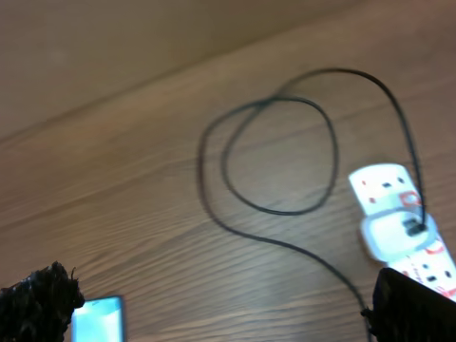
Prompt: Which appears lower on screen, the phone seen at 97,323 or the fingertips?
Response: the phone seen at 97,323

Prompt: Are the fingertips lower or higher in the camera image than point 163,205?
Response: lower

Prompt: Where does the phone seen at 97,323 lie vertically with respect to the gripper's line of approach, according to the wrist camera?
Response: down by 29.3 centimeters

